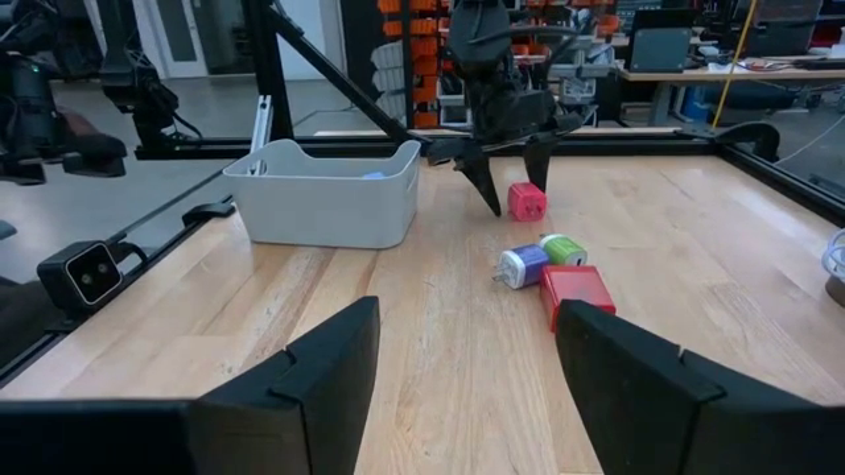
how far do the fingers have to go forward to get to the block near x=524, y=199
388 millimeters
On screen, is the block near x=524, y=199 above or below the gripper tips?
Above
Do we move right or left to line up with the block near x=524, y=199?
Right
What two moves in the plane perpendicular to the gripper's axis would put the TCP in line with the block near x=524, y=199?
Right: 105 millimeters; down: 75 millimeters
